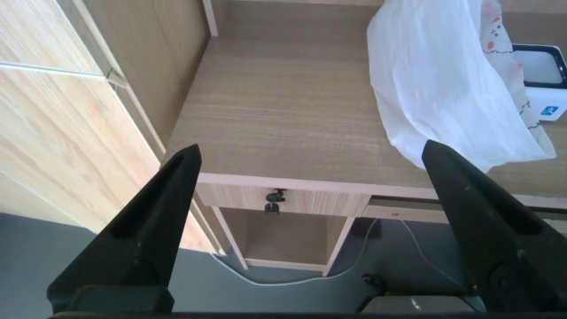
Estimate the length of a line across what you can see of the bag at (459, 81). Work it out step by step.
True size ≈ 21.5 cm
Endpoints: (378, 106), (520, 64)
Size in the image = sqrt((520 - 378)^2 + (106 - 64)^2) = 148 px
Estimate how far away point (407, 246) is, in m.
1.052
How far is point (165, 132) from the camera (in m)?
0.497
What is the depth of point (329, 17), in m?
0.634
